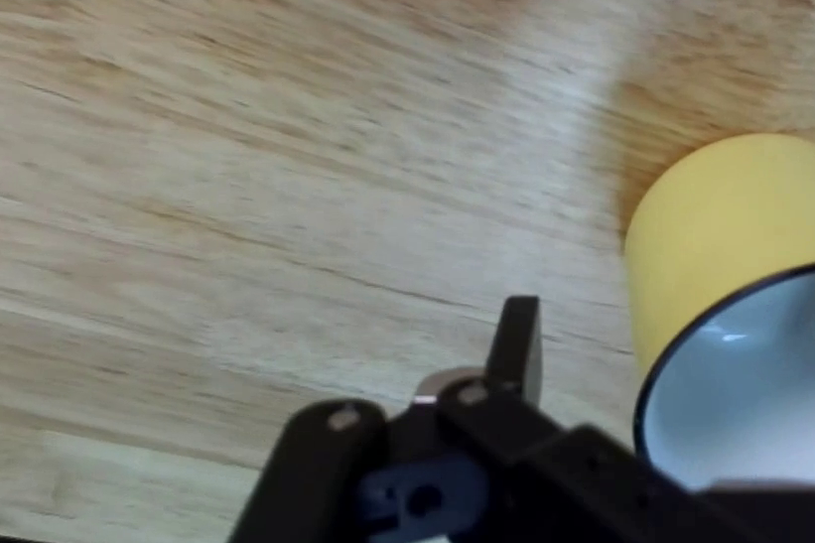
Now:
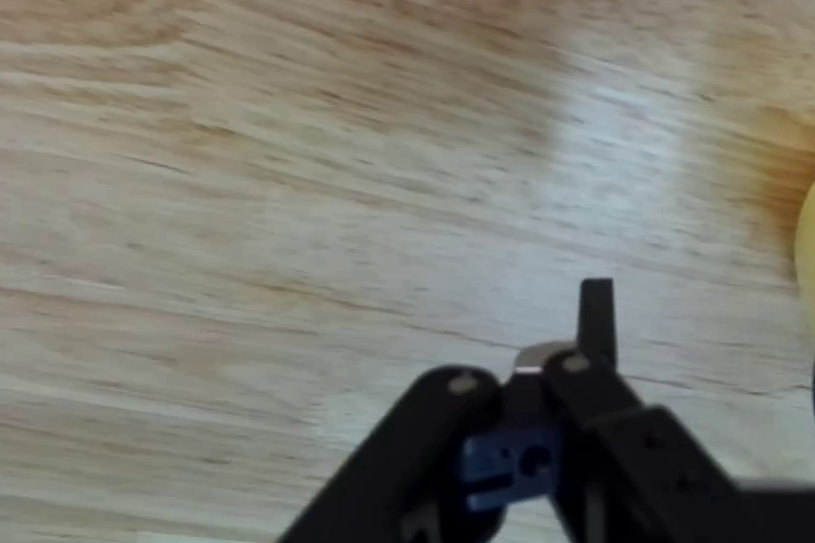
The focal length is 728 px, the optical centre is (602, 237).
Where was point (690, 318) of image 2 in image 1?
[557, 276]
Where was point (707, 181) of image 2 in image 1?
[569, 148]
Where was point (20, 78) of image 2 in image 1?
out of view
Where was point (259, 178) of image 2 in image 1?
[144, 111]
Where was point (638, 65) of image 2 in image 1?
[500, 33]
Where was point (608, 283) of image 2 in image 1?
moved
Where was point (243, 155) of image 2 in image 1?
[128, 89]
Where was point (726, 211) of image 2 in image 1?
[587, 178]
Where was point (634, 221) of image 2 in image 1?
[500, 181]
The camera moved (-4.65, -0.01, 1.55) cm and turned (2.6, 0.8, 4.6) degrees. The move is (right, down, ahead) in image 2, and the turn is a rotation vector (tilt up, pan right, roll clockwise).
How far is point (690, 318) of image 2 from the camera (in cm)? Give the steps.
Same point in image 1: (557, 276)
Lens distortion: small
Without the rotation = (557, 276) rotated by (-2.6, -0.8, -4.6) degrees = (551, 313)
Disparity in x = 551 - 690 = -139 px
Pixels from centre = 551 - 602 = -51 px
Depth = (focal length * move right - pixels from centre * move ahead) / disparity = (728 * (-4.65) - (-51) * 1.55) / (-139) = (-3385.2 - (-79.05)) / (-139) = -3306.15 / (-139) = 23.8 cm
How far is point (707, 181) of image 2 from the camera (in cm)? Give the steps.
Same point in image 1: (569, 148)
Lens distortion: small
Without the rotation = (569, 148) rotated by (-2.6, -0.8, -4.6) degrees = (553, 185)
Disparity in x = 553 - 707 = -154 px
Pixels from centre = 553 - 602 = -49 px
Depth = (focal length * move right - pixels from centre * move ahead) / disparity = (728 * (-4.65) - (-49) * 1.55) / (-154) = (-3385.2 - (-75.95)) / (-154) = -3309.25 / (-154) = 21.5 cm
